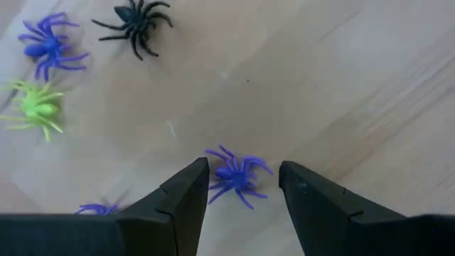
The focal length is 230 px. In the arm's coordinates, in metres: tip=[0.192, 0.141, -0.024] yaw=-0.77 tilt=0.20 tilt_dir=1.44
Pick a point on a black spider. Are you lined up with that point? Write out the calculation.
Black spider: at (135, 15)
Going straight down, the gripper lands at: (250, 169)
Gap right in the picture: about -0.048 m
Gap up in the picture: about 0.068 m
Picture right, in the arm's axes = (cos(yaw), sin(yaw)) = (cos(-0.77), sin(-0.77)) = (0.718, -0.696)
Picture up, in the arm's axes = (-sin(yaw), cos(yaw)) = (0.696, 0.718)
Move = gap right * picture right + gap up * picture up = -0.048 * (0.718, -0.696) + 0.068 * (0.696, 0.718) = (0.013, 0.082) m
New position = tip + move = (0.192, 0.141) + (0.013, 0.082) = (0.205, 0.223) m
Length of the move = sqrt(0.013^2 + 0.082^2) = 0.083 m
Lined up (within 0.02 m)? 0.083 >= 0.02, so no
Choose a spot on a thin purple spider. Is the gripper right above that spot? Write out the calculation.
Thin purple spider: at (50, 46)
Going straight down, the gripper lands at: (250, 169)
Gap right in the picture: about -0.089 m
Gap up in the picture: about 0.057 m
Picture right, in the arm's axes = (cos(yaw), sin(yaw)) = (cos(-0.77), sin(-0.77)) = (0.718, -0.696)
Picture up, in the arm's axes = (-sin(yaw), cos(yaw)) = (0.696, 0.718)
Move = gap right * picture right + gap up * picture up = -0.089 * (0.718, -0.696) + 0.057 * (0.696, 0.718) = (-0.024, 0.103) m
New position = tip + move = (0.192, 0.141) + (-0.024, 0.103) = (0.168, 0.244) m
Length of the move = sqrt((-0.024)^2 + 0.103^2) = 0.106 m
Lined up (within 0.02 m)? 0.106 >= 0.02, so no
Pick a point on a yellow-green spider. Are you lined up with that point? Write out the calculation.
Yellow-green spider: at (40, 109)
Going straight down, the gripper lands at: (250, 169)
Gap right in the picture: about -0.101 m
Gap up in the picture: about 0.028 m
Picture right, in the arm's axes = (cos(yaw), sin(yaw)) = (cos(-0.77), sin(-0.77)) = (0.718, -0.696)
Picture up, in the arm's axes = (-sin(yaw), cos(yaw)) = (0.696, 0.718)
Move = gap right * picture right + gap up * picture up = -0.101 * (0.718, -0.696) + 0.028 * (0.696, 0.718) = (-0.053, 0.090) m
New position = tip + move = (0.192, 0.141) + (-0.053, 0.090) = (0.139, 0.231) m
Length of the move = sqrt((-0.053)^2 + 0.090^2) = 0.104 m
Lined up (within 0.02 m)? 0.104 >= 0.02, so no
